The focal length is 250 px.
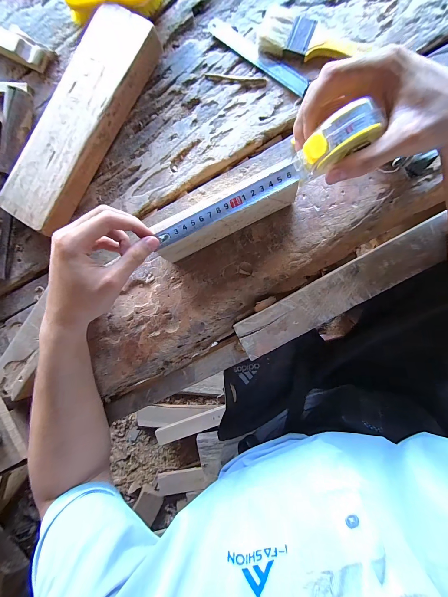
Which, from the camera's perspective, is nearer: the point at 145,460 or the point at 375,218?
the point at 375,218

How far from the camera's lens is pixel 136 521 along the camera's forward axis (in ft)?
0.868

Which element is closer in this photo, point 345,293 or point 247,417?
point 345,293

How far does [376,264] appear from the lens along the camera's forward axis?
11.46 inches

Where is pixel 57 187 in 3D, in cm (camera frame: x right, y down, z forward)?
(-20.7, -13.9, 30.6)

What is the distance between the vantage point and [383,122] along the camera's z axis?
19.8 centimetres

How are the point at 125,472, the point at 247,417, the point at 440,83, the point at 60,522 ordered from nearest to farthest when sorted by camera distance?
the point at 440,83 → the point at 60,522 → the point at 247,417 → the point at 125,472

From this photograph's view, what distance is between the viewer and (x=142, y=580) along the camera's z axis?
0.198 metres

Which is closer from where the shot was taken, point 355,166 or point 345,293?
point 355,166

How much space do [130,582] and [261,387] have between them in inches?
11.63

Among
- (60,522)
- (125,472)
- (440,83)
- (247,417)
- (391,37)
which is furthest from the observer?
(125,472)

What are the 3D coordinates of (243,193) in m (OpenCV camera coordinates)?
(0.020, -0.109, 0.256)

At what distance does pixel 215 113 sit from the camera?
0.321 metres

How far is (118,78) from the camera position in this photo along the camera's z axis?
29.8 centimetres

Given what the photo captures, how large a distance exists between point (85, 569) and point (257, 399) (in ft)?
0.963

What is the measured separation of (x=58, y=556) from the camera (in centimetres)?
23.5

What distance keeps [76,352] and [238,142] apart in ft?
1.045

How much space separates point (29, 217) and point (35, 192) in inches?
1.29

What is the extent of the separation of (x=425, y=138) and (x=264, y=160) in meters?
0.174

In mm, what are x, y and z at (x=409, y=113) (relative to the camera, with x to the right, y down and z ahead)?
(141, -141, 187)

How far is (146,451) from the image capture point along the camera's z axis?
107.2cm

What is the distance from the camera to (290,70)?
1.000 ft

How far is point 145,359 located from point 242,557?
0.722 ft
